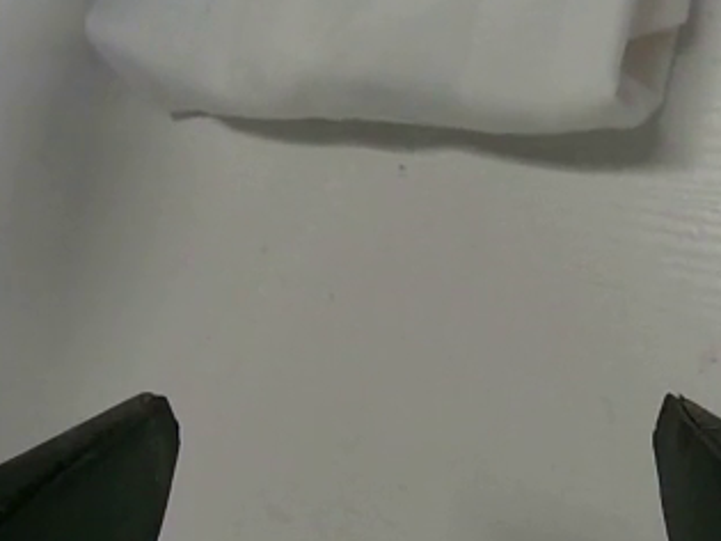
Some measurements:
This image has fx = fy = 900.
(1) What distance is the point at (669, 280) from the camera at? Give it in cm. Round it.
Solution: The depth is 25 centimeters.
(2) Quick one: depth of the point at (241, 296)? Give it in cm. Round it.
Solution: Close to 36 centimeters.
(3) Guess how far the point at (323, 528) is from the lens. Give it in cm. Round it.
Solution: Its depth is about 31 centimeters.
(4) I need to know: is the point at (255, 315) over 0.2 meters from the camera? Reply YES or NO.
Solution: YES.
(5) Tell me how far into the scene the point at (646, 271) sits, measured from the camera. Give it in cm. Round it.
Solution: Approximately 25 centimeters.
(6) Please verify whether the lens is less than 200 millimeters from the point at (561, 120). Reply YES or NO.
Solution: NO.
